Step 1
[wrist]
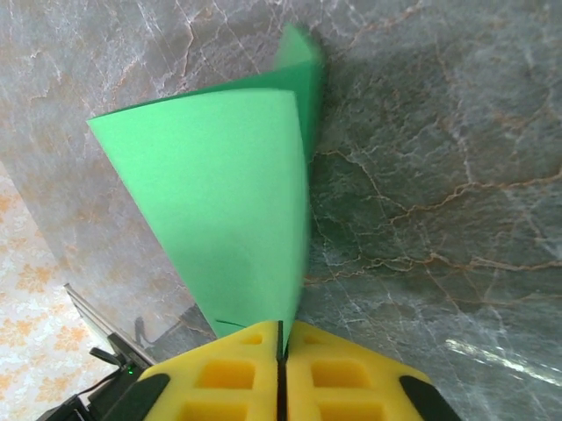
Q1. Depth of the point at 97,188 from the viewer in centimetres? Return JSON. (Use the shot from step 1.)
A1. {"estimate_cm": 24.9}

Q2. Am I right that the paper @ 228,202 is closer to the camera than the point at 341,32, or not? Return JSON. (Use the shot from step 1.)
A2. {"estimate": false}

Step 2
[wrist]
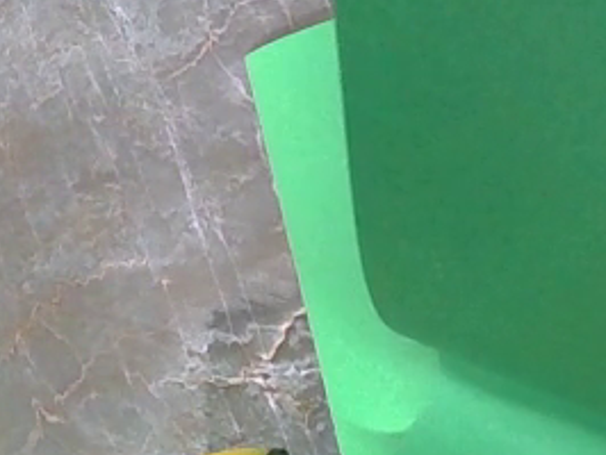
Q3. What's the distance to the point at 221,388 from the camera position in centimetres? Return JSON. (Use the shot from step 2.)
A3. {"estimate_cm": 14.8}

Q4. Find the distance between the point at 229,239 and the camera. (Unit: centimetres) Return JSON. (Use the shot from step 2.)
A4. {"estimate_cm": 13.5}

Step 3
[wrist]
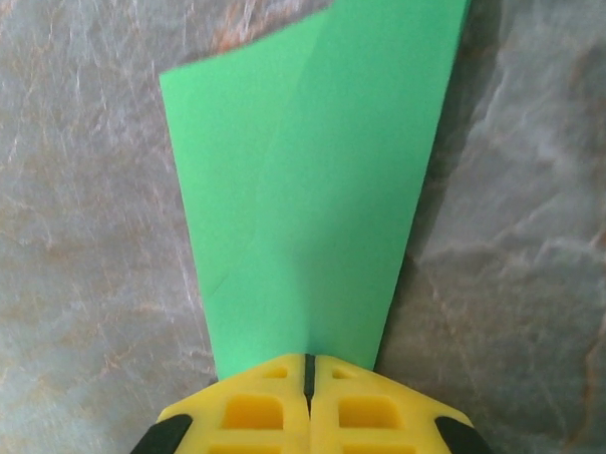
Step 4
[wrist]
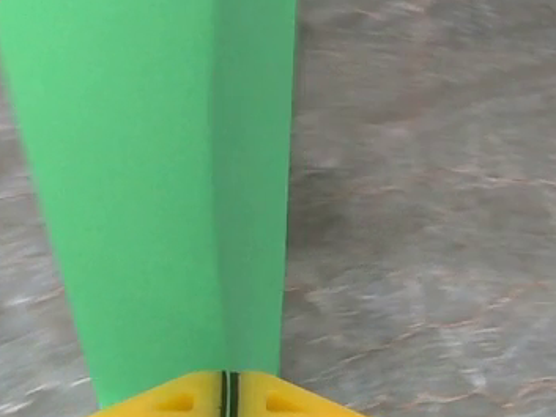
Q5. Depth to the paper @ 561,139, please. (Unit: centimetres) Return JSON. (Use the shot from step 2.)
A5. {"estimate_cm": 7.7}

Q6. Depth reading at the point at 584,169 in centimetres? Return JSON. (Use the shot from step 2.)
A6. {"estimate_cm": 7.7}

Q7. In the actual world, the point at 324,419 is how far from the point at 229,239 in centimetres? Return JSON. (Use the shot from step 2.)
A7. {"estimate_cm": 2.9}

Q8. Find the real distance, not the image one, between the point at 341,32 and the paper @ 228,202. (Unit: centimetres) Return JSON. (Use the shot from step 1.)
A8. {"estimate_cm": 6.4}

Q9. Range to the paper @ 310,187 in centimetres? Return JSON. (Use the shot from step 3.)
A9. {"estimate_cm": 8.1}

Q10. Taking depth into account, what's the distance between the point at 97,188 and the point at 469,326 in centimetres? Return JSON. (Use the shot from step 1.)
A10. {"estimate_cm": 24.8}

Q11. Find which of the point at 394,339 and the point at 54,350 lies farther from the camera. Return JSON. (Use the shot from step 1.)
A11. {"estimate": "point at 54,350"}

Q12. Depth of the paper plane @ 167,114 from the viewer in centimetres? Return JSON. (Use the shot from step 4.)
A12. {"estimate_cm": 17.8}

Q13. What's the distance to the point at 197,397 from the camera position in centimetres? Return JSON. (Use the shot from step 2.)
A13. {"estimate_cm": 15.4}

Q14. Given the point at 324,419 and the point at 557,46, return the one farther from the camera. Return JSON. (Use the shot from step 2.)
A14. {"estimate": "point at 324,419"}

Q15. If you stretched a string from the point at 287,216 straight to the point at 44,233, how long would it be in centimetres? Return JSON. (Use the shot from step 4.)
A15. {"estimate_cm": 7.1}

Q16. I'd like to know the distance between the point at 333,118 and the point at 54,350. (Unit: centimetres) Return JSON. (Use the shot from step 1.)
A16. {"estimate_cm": 74.7}

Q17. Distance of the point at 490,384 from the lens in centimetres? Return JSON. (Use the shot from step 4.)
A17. {"estimate_cm": 17.3}

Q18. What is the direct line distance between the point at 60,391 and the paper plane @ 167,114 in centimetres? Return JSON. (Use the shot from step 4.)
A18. {"estimate_cm": 8.6}

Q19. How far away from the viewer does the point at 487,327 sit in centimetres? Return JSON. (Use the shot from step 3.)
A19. {"estimate_cm": 6.6}

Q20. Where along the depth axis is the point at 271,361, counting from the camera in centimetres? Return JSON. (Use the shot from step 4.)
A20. {"estimate_cm": 17.5}

